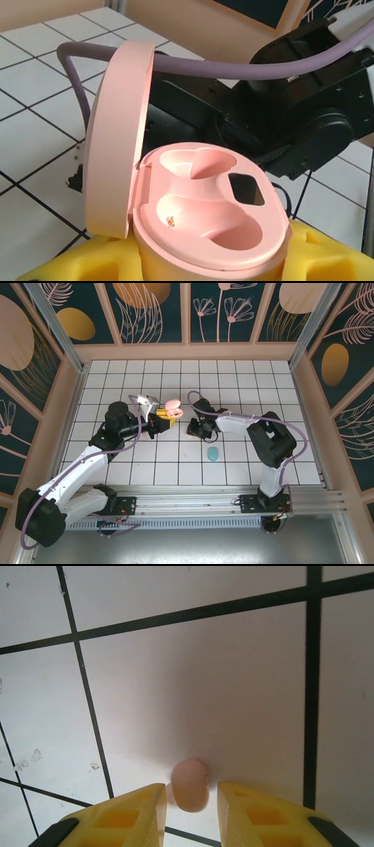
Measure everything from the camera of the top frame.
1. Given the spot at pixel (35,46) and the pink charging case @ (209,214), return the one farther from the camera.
The spot at pixel (35,46), by depth.
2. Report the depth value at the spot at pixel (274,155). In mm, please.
It's about 201 mm away.
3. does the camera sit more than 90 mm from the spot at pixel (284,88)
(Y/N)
Y
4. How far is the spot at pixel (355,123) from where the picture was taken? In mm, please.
Roughly 203 mm.
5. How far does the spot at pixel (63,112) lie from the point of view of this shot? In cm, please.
That's 50.2 cm.
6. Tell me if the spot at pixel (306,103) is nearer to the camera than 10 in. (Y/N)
Y
